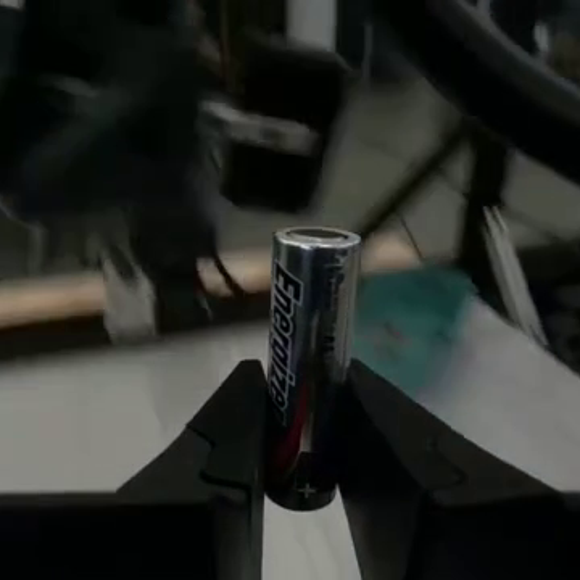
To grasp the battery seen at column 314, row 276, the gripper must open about 1.3cm.
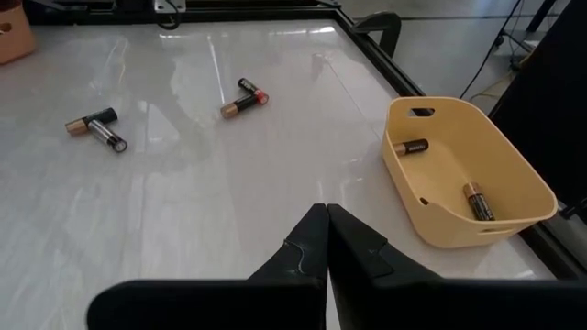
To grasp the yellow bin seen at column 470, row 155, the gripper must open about 11.4cm.
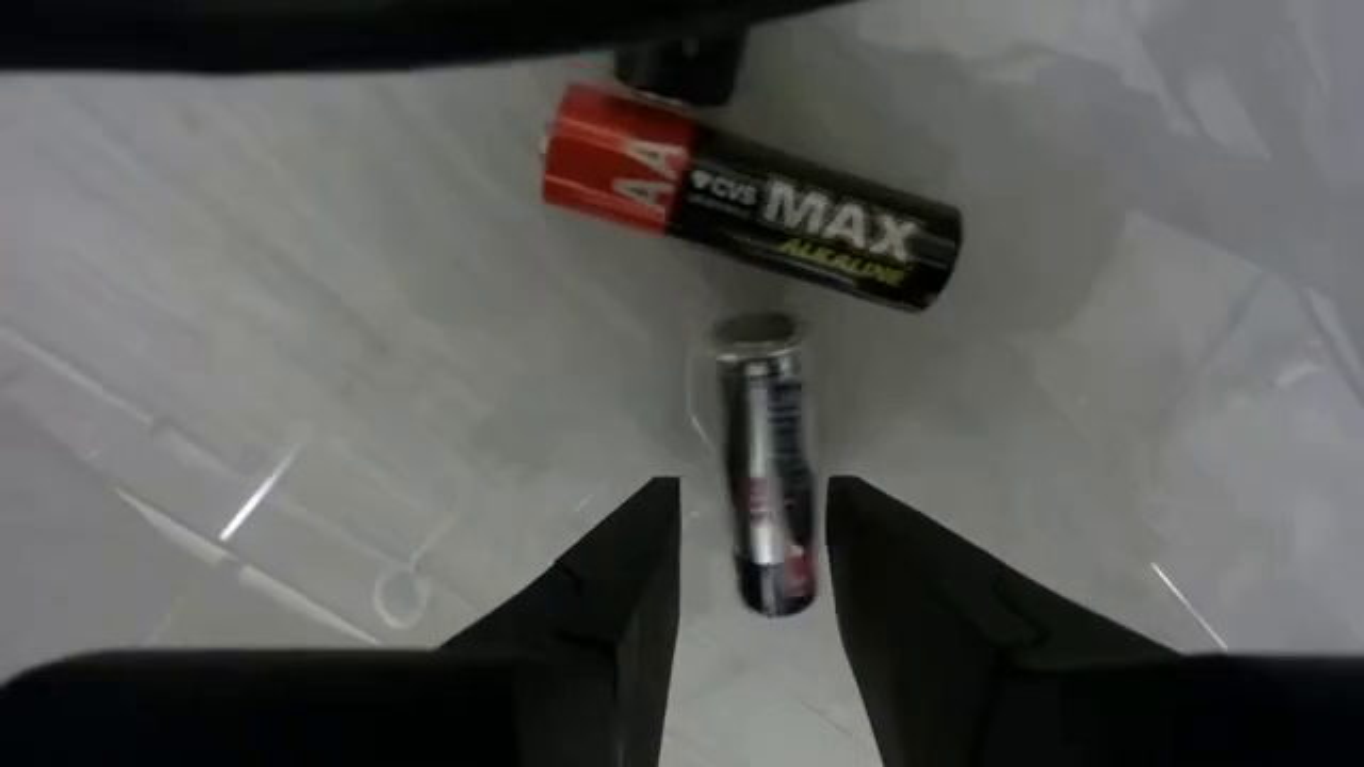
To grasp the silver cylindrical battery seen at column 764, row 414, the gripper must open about 1.2cm.
